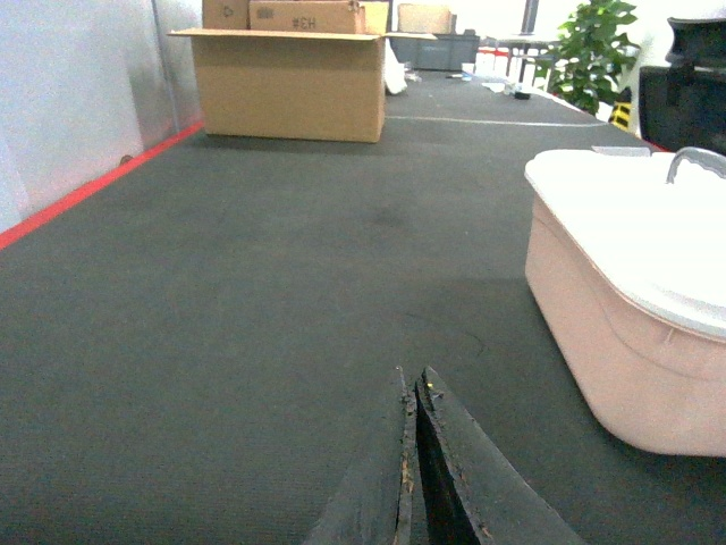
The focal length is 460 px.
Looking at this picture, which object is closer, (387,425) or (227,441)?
(387,425)

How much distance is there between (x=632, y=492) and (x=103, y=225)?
2.429 feet

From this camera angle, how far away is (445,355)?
0.45 m

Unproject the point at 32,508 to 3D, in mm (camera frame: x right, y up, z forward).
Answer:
(-228, -151, 308)

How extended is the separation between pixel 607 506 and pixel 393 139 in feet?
3.42

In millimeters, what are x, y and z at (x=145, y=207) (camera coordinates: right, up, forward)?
(-375, 128, 759)

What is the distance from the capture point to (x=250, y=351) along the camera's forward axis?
17.63 inches

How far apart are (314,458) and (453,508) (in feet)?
0.99

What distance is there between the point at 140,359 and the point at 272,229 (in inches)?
12.26

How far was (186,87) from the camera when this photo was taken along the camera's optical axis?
4.163ft

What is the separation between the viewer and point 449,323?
19.48 inches

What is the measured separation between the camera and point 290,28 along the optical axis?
1057 millimetres

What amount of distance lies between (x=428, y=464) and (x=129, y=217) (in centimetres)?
76.1

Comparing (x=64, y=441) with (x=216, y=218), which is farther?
(x=216, y=218)

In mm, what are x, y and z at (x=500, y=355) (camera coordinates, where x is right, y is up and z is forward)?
(127, -71, 450)

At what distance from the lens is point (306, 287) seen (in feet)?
1.81

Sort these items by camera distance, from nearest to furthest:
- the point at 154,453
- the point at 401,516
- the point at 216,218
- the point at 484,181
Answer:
the point at 401,516 < the point at 154,453 < the point at 216,218 < the point at 484,181

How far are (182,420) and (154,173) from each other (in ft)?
2.28

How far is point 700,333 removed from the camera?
255 millimetres

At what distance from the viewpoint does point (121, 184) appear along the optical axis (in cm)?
84.9

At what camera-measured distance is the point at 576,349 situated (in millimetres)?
399

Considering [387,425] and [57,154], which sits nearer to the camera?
[387,425]

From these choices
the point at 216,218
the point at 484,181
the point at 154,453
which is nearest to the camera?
the point at 154,453
